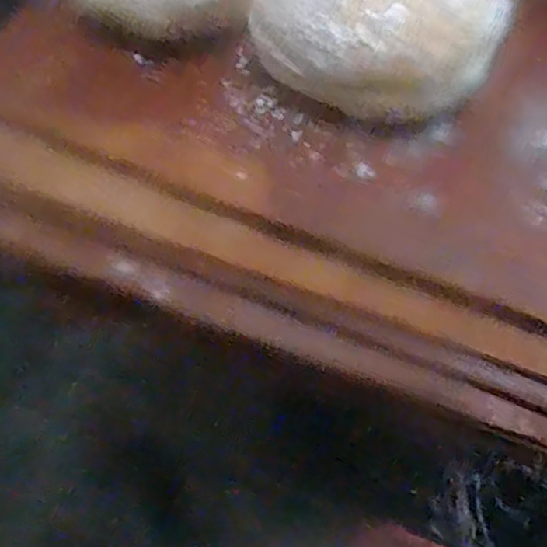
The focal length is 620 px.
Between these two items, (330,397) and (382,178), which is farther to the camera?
(330,397)

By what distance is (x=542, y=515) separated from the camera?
66.9cm

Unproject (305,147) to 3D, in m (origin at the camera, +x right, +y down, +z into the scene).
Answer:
(0.012, -0.046, 0.227)

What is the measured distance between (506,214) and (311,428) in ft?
1.87

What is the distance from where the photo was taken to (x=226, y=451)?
727 mm

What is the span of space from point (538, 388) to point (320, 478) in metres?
0.56

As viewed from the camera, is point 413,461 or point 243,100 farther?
point 413,461

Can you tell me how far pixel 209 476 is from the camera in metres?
0.72

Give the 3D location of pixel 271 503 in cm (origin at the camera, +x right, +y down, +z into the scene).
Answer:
(-0.2, 26.4, 71.6)

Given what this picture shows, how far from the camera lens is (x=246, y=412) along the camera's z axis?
29.05 inches

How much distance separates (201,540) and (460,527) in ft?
0.95

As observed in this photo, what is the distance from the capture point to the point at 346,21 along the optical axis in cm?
20.1

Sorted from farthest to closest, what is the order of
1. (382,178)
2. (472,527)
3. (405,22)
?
(472,527), (382,178), (405,22)

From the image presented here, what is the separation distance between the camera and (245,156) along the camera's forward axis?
0.23 meters

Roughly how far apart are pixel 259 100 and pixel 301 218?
54 millimetres

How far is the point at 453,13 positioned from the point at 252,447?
613mm

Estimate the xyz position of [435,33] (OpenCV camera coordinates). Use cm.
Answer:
(5.2, -7.8, 19.8)

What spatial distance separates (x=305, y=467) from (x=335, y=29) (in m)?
0.61

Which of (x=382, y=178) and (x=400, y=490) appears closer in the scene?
(x=382, y=178)

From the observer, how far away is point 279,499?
0.72 metres

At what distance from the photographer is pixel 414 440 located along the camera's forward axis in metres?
0.72

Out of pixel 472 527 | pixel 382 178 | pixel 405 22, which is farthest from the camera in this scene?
pixel 472 527

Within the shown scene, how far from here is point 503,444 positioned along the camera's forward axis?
694mm
